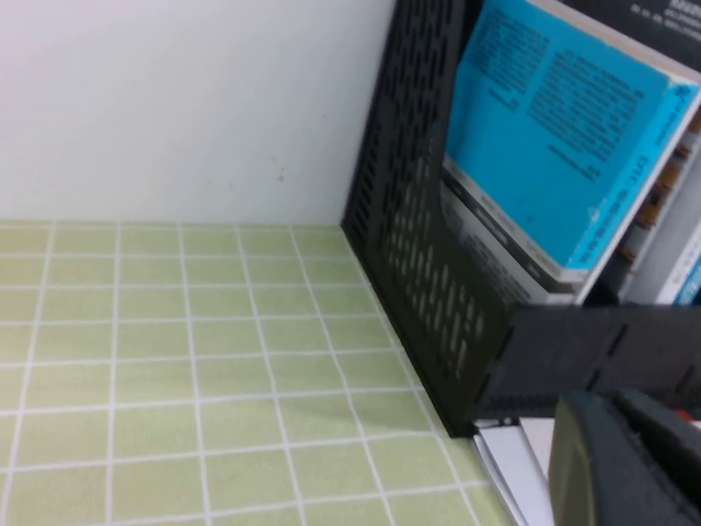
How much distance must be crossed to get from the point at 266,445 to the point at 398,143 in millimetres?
245

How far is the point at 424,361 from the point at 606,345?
117 mm

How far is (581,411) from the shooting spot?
10.5 cm

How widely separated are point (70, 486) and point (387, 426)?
181 mm

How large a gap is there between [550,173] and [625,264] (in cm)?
8.3

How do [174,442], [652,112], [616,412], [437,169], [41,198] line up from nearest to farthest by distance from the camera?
[616,412]
[652,112]
[174,442]
[437,169]
[41,198]

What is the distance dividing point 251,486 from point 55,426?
11.2cm

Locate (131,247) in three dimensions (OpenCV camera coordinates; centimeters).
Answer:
(-17.3, -1.8, 52.4)

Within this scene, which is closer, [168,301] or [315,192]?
[168,301]

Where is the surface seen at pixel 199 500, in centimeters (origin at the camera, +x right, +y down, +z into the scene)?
(-7.9, 11.8, 34.5)

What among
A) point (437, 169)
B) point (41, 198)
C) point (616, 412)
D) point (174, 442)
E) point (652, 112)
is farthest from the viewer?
point (41, 198)

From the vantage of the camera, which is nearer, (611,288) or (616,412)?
(616,412)

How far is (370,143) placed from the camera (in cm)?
54.9

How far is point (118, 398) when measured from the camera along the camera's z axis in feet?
1.284

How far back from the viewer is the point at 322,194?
593 millimetres

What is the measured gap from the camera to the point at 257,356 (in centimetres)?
44.5

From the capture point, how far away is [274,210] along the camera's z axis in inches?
23.14

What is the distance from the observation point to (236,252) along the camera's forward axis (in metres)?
0.545

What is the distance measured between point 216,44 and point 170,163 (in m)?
0.102

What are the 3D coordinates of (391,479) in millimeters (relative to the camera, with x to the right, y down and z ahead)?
(22, 119, 381)

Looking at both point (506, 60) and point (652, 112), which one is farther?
point (506, 60)

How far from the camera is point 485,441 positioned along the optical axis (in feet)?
1.346

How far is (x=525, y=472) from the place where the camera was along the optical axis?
1.304ft
